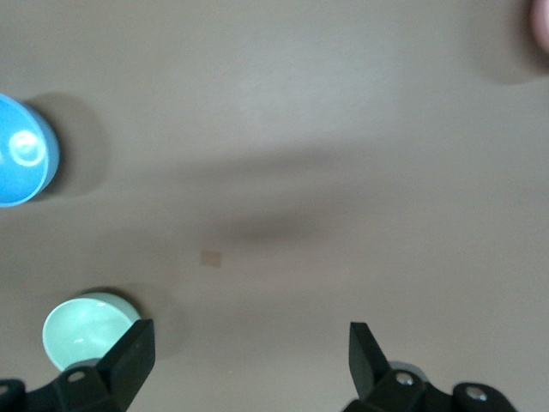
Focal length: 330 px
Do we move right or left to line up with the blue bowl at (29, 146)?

Left

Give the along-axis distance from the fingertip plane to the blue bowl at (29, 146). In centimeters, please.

28.4 centimeters

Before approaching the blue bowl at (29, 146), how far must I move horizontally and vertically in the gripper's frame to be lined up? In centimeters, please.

Left by 31.0 centimeters, up by 10.8 centimeters

